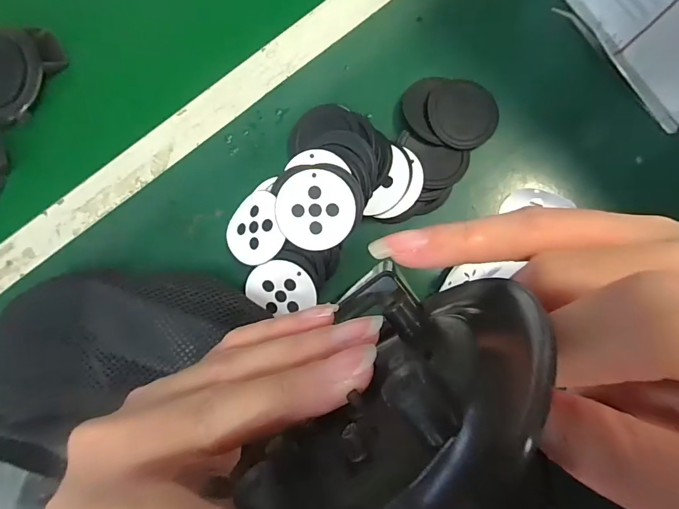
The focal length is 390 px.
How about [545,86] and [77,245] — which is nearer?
[77,245]

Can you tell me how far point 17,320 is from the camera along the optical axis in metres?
0.310

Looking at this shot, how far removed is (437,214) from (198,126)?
342 millimetres

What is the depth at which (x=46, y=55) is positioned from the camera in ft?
1.182

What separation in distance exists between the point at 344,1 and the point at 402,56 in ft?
0.240

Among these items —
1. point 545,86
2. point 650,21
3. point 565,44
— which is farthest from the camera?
point 545,86

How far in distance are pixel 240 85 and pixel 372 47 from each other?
124mm

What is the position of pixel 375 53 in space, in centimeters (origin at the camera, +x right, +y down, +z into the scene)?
(3.2, -17.8, 34.5)

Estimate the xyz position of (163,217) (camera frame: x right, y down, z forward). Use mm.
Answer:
(-157, -33, 349)

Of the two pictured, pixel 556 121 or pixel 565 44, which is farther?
pixel 556 121

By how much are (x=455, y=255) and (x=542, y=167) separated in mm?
422

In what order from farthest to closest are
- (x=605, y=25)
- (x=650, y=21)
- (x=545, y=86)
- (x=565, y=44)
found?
(x=545, y=86) → (x=565, y=44) → (x=605, y=25) → (x=650, y=21)

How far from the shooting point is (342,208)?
304 mm

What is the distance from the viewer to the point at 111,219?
1.159ft

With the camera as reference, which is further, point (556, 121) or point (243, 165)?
point (556, 121)

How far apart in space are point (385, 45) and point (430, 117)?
8.0cm

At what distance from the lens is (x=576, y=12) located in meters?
0.328

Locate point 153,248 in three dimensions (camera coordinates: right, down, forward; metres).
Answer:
(-0.165, -0.005, 0.345)

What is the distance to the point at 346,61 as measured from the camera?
34.6 centimetres

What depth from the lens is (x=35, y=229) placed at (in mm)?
353

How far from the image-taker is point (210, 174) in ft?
1.148

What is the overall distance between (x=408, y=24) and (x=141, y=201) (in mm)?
287

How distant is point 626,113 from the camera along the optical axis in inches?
13.48
